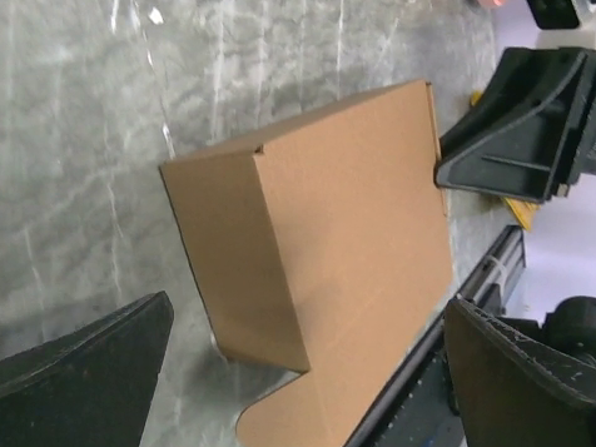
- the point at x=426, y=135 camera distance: 11.9 in
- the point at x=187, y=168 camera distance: 7.6 in
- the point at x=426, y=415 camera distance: 16.7 in
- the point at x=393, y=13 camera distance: 15.2 in
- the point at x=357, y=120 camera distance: 9.1 in
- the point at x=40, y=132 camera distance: 6.5 in
